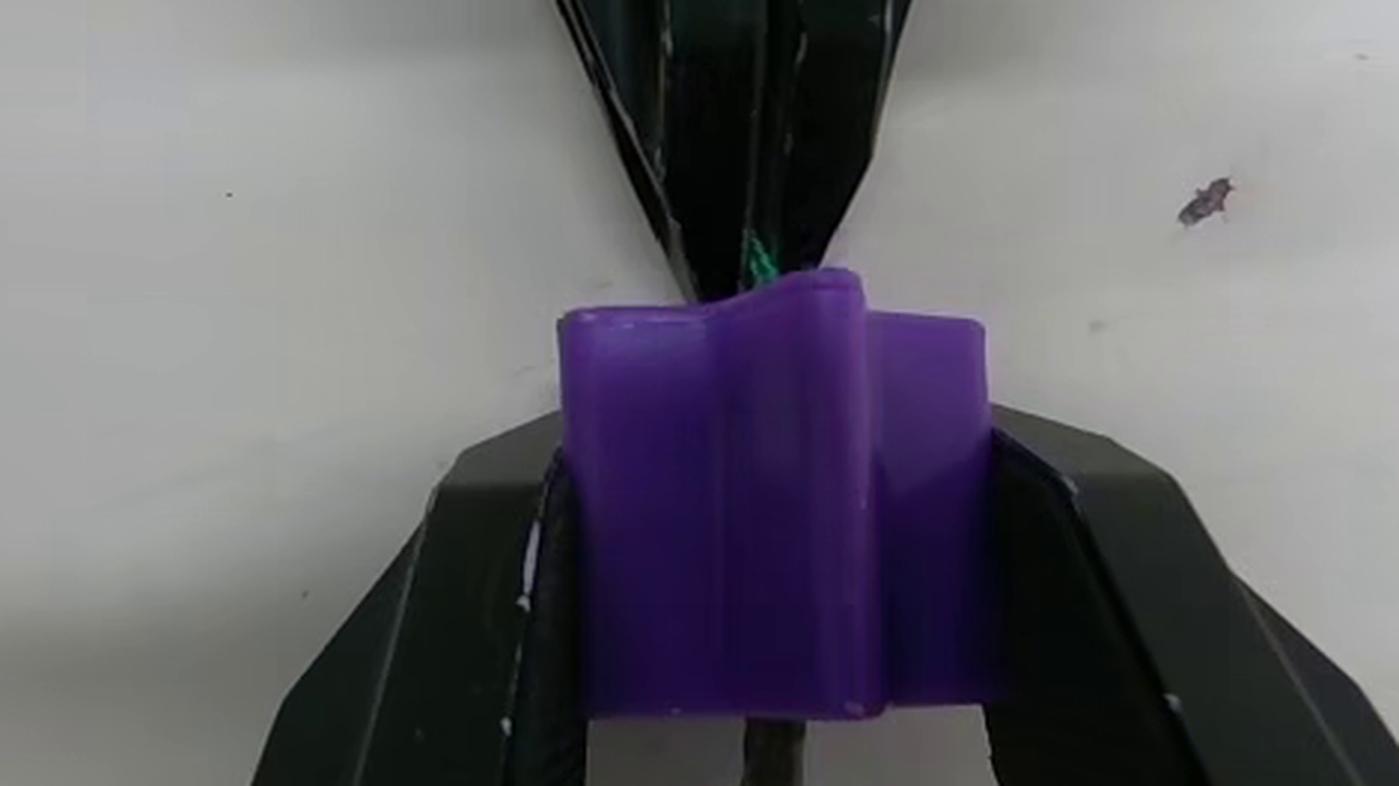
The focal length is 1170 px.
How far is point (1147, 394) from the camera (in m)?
0.112
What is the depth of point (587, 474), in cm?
8.2
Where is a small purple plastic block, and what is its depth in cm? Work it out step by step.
Position in the image: (781, 442)
Opposite edges: (769, 286), (794, 714)
Size in pixels = √((794 − 769)² + (714 − 286)²) = 429 px
Real size ≈ 2.9 cm
Depth = focal length × real size / size in pixels = 1170 × 2.9 / 429 = 7.9 cm
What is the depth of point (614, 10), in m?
0.088
